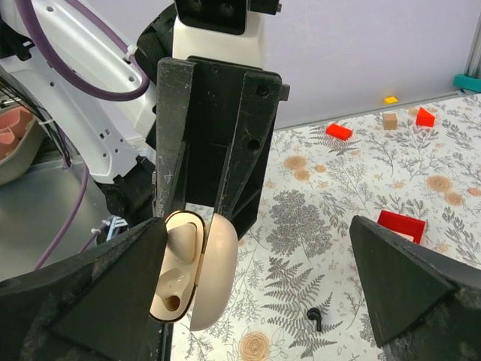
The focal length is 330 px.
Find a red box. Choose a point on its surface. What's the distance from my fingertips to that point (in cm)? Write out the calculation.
Where the fingertips would meet: at (258, 224), depth ≈ 14.9 cm
Red box: at (400, 224), depth ≈ 49.2 cm
Ahead = object depth - fingertip depth = 49.2 - 14.9 = 34.3 cm
Right of the fingertips ≈ 21.4 cm
Down from the fingertips ≈ 4.3 cm
Distance = sqrt(ahead^2 + right^2 + down^2) = sqrt(34.3^2 + 21.4^2 + 4.3^2) = 40.7 cm
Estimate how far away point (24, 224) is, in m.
0.670
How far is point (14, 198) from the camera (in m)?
0.741
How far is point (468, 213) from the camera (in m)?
0.511
